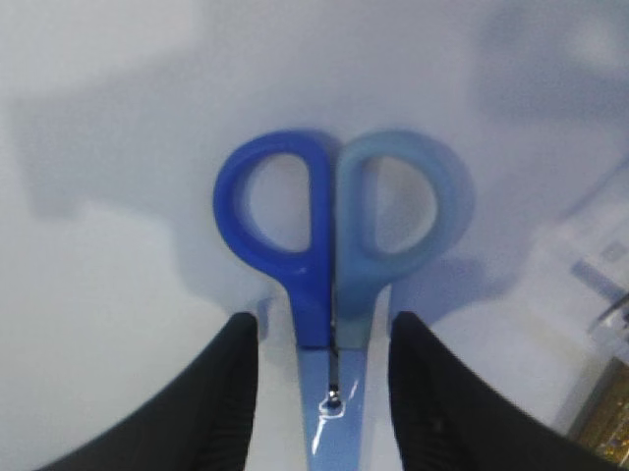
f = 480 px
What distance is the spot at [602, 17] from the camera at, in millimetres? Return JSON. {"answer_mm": 93}
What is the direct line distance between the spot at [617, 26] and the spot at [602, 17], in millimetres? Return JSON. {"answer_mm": 4}
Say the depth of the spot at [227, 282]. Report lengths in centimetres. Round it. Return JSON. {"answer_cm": 12}
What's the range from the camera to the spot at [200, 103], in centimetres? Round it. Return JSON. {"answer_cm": 10}
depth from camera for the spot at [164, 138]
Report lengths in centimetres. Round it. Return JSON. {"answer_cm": 11}
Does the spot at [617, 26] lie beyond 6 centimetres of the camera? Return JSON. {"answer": true}
